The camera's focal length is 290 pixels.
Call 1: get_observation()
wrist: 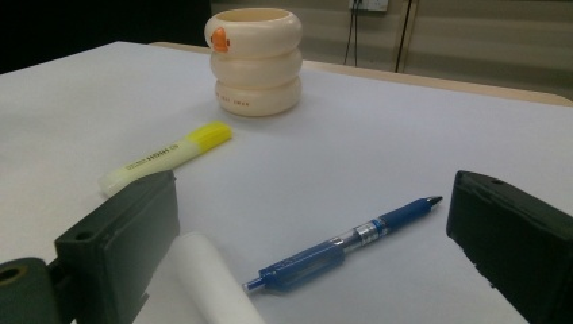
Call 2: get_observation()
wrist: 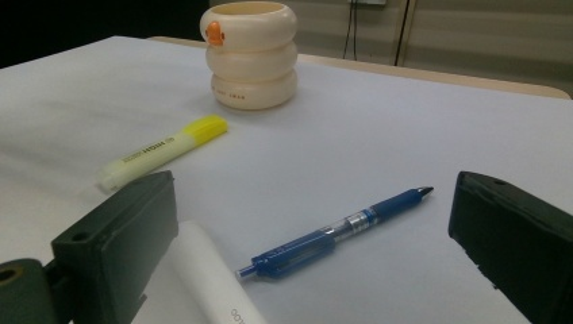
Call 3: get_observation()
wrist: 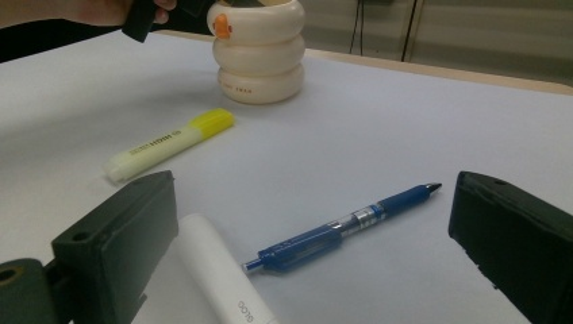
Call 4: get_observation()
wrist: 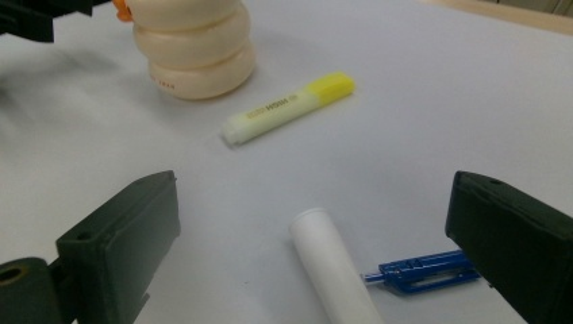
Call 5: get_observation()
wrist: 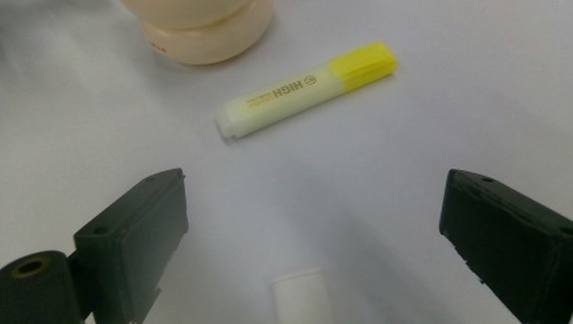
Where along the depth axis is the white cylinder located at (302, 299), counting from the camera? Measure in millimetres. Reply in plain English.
Looking through the camera, the white cylinder located at (302, 299) is about 141 mm away.

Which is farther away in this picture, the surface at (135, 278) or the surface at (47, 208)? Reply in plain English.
Comparing how far the surface at (135, 278) and the surface at (47, 208) are from the camera, the farther is the surface at (47, 208).

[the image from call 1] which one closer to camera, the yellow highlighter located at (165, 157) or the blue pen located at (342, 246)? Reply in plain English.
Out of the yellow highlighter located at (165, 157) and the blue pen located at (342, 246), closest to the camera is the blue pen.

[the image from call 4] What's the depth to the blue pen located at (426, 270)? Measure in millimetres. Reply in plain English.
From the lens, the blue pen located at (426, 270) is about 146 mm away.

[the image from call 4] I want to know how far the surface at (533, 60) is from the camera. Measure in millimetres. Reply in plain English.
The range from the camera to the surface at (533, 60) is 275 mm.

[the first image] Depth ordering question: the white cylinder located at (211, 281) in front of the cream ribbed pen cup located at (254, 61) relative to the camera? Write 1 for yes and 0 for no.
1

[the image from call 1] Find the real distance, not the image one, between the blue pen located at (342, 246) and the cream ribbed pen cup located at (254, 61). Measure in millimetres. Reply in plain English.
The estimated distance from the cream ribbed pen cup located at (254, 61) to the blue pen located at (342, 246) is 197 mm.

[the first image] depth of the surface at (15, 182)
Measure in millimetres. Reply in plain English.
From where the picture was taken, the surface at (15, 182) is about 243 mm away.

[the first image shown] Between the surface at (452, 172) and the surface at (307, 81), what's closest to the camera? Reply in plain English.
Between the surface at (452, 172) and the surface at (307, 81), the one more in the foreground is the surface at (452, 172).

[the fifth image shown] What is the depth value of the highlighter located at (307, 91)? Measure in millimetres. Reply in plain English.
The highlighter located at (307, 91) appears at a camera distance of 183 mm.

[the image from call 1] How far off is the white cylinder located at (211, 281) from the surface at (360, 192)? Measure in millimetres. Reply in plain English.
The white cylinder located at (211, 281) lies at a distance from the surface at (360, 192) of about 126 mm.

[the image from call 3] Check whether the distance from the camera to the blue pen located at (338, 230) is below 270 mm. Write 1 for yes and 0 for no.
1

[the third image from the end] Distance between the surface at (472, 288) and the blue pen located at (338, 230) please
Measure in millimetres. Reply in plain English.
In the real scene, the surface at (472, 288) and the blue pen located at (338, 230) are separated by 76 mm, point to point.

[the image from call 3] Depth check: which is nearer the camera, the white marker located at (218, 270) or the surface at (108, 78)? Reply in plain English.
In the depth comparison of the white marker located at (218, 270) and the surface at (108, 78), the closer one is the white marker located at (218, 270).

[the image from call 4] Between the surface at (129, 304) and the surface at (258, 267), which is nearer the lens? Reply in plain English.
Out of the surface at (258, 267) and the surface at (129, 304), closest to the camera is the surface at (129, 304).

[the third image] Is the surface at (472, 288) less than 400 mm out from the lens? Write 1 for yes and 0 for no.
1

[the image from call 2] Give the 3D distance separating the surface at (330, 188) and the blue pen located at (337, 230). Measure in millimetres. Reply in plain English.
The surface at (330, 188) and the blue pen located at (337, 230) are 48 mm apart.

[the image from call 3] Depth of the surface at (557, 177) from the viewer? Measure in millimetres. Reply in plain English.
The z-distance from the camera to the surface at (557, 177) is 223 mm.

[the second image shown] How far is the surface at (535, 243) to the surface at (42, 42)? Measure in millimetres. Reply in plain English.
The distance from the surface at (535, 243) to the surface at (42, 42) is 1139 mm.

